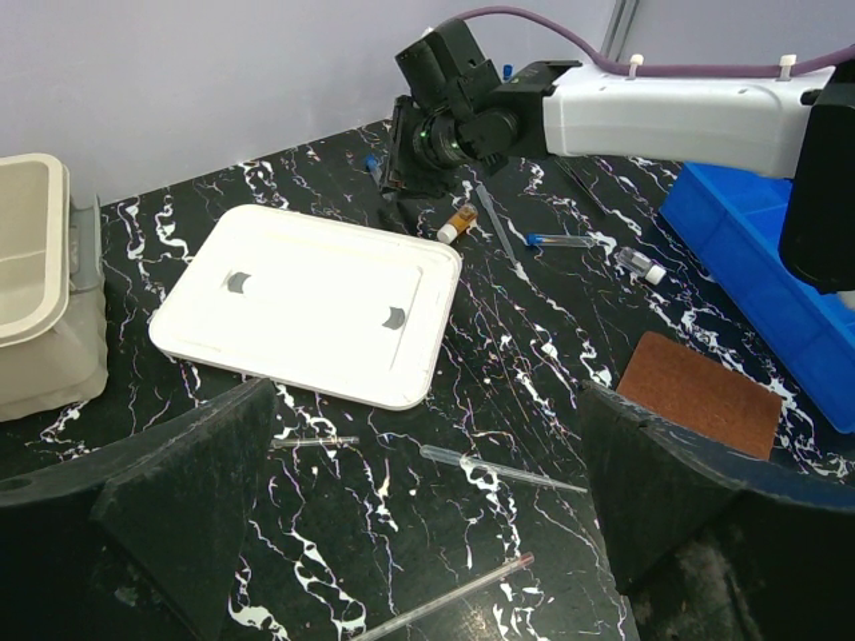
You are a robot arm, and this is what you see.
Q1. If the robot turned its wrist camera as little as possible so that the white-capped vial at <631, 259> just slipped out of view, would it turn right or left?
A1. left

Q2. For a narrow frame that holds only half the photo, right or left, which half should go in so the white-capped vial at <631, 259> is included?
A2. right

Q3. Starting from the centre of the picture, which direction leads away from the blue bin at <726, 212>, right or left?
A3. left

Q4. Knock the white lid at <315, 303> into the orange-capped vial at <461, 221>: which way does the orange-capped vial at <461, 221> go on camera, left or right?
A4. right

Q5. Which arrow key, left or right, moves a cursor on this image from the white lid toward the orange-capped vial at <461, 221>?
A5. right

